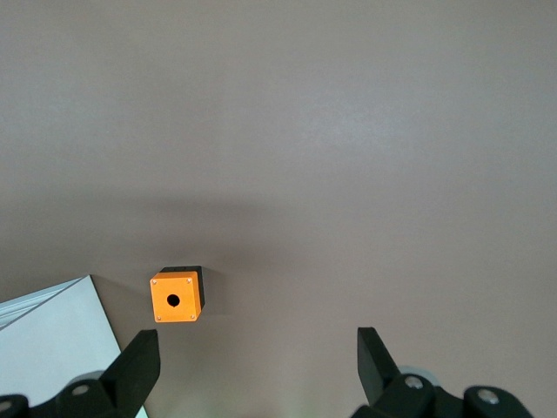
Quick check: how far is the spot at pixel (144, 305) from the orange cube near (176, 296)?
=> I get 10.1 centimeters.
